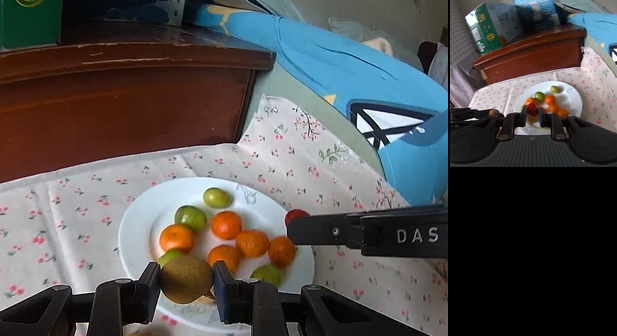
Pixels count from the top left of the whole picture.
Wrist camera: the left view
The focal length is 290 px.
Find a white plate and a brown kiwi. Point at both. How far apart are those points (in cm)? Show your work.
White plate: pixel (138, 237), depth ~ 28.1 cm
Brown kiwi: pixel (187, 280), depth ~ 13.6 cm
Gap in the image plane ~ 4.9 cm
Depth gap = 28.1 - 13.6 = 14.5 cm
Straight-line distance = sqrt(gap in the image plane**2 + depth gap**2) = sqrt(4.9**2 + 14.5**2) = 15.3 cm
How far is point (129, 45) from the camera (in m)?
0.272
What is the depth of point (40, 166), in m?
0.320
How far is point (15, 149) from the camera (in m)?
0.286
